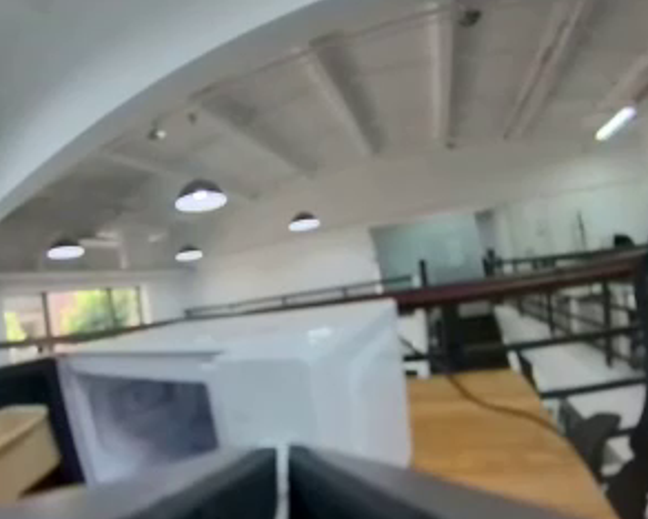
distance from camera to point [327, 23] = 1.29 m
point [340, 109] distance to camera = 4.76 m
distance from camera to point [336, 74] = 4.07 m
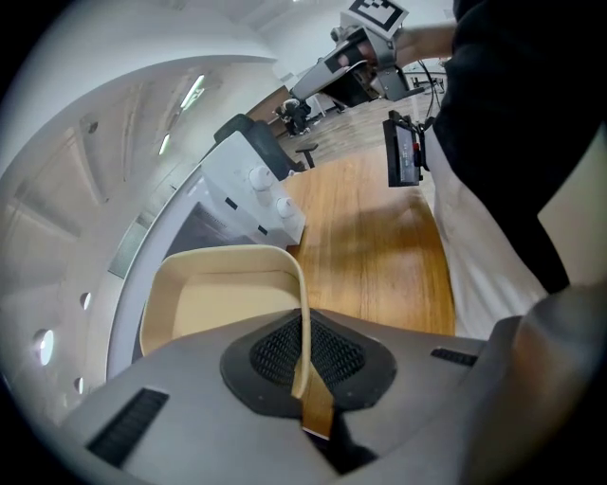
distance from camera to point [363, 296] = 0.22 m
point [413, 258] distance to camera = 0.20 m
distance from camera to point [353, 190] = 0.35 m
